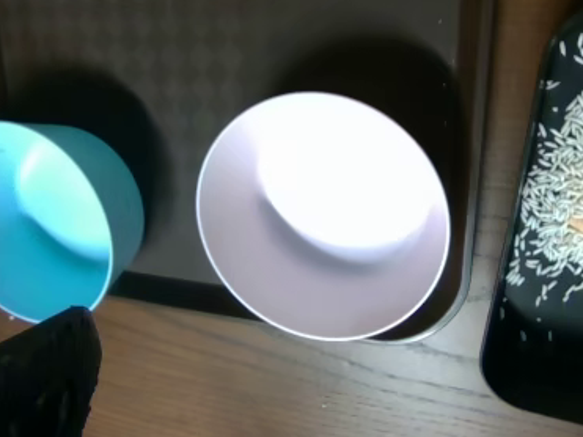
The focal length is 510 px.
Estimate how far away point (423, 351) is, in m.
0.292
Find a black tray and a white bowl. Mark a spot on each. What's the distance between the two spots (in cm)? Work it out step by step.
Black tray: pixel (541, 374), depth: about 26.2 cm
White bowl: pixel (324, 205), depth: about 27.4 cm
Gap across the image: about 14.2 cm
Depth gap = 27.4 - 26.2 = 1.2 cm
Total distance = sqrt(gap across the image^2 + depth gap^2) = sqrt(14.2^2 + 1.2^2) = 14.3 cm
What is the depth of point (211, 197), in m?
0.249
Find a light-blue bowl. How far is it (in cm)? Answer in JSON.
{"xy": [38, 197], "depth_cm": 32.9}
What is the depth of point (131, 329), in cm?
34.5
